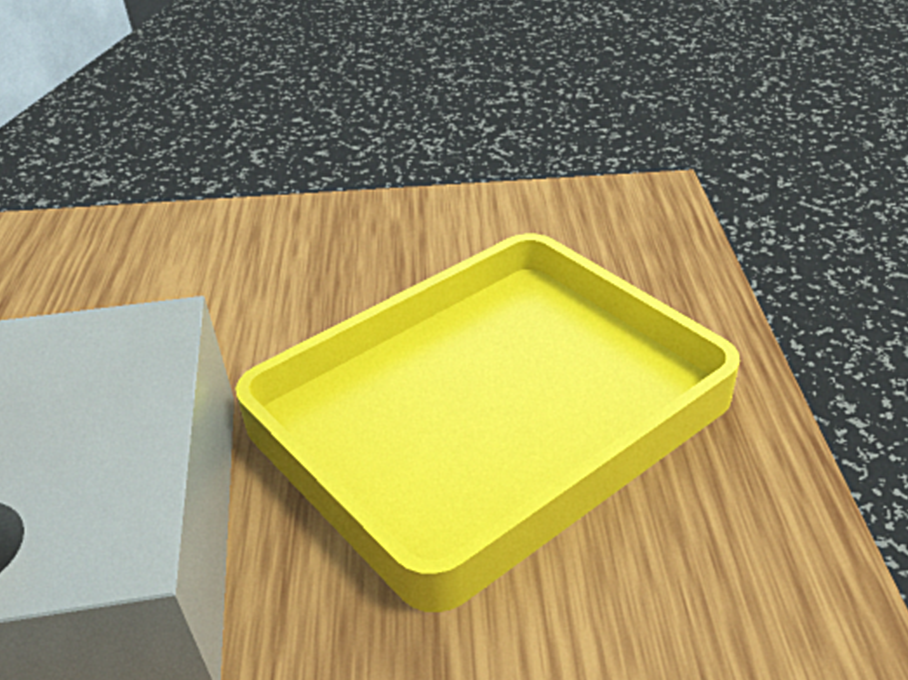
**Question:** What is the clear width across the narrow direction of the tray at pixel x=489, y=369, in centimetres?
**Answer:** 8.8 cm

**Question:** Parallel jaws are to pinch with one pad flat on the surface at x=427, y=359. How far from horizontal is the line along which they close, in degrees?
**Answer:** 90°

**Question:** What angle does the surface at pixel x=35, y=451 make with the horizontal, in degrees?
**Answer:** 0°

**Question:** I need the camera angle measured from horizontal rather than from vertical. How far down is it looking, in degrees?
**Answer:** 39°

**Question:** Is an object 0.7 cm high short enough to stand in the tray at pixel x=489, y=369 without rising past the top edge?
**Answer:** yes

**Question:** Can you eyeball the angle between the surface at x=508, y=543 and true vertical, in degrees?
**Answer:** 1°

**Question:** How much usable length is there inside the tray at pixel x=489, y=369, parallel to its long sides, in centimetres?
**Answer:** 11.4 cm

